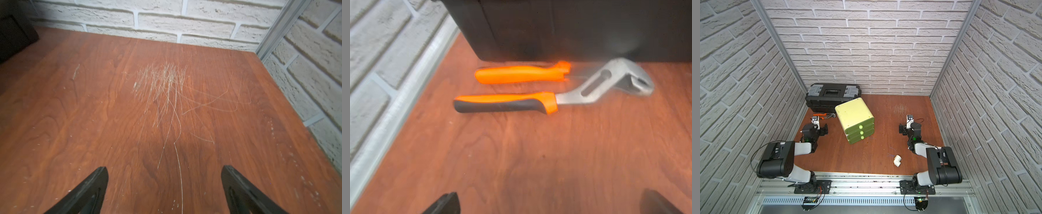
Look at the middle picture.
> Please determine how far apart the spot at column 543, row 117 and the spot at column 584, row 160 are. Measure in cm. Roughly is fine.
6cm
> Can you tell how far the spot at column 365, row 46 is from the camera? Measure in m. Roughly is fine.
0.30m, roughly.
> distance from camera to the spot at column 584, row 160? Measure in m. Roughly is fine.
Close to 0.18m.
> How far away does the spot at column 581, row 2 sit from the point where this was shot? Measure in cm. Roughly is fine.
16cm.
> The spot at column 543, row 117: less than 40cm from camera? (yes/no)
Yes
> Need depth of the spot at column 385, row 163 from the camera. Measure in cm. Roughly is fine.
The spot at column 385, row 163 sits about 25cm away.
